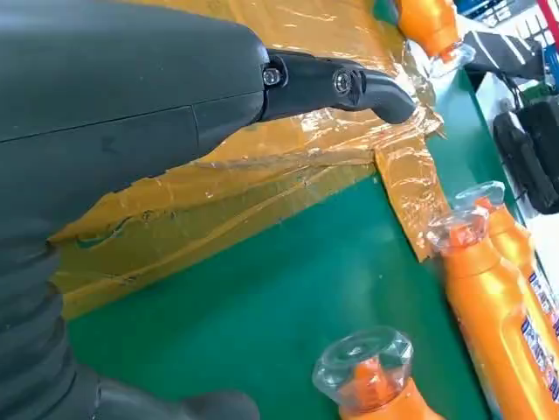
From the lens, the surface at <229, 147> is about 21.7 centimeters away.
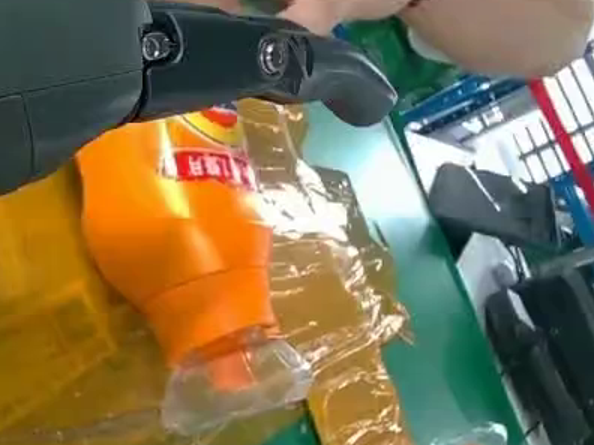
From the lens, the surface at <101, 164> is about 24.2 centimeters away.
